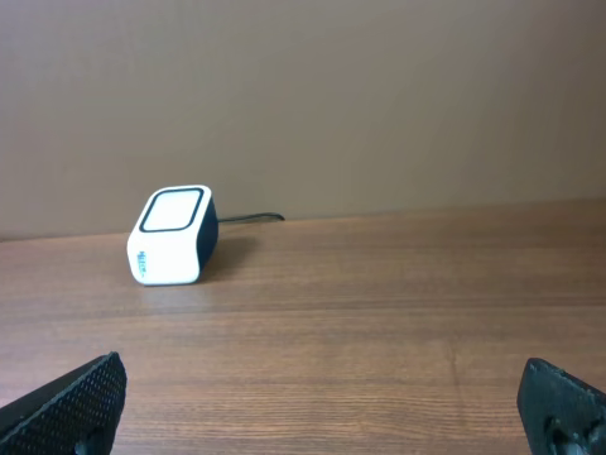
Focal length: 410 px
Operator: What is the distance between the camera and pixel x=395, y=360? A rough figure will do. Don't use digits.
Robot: Thirty-five centimetres
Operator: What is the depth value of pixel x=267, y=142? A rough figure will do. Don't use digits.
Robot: Sixty centimetres
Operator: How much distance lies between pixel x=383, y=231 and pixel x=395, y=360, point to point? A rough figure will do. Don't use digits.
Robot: Twenty-five centimetres
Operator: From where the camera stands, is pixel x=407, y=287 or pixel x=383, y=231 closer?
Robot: Pixel x=407, y=287
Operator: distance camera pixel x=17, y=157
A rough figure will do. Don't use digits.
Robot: Sixty-six centimetres
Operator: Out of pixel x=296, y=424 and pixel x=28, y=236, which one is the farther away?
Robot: Pixel x=28, y=236
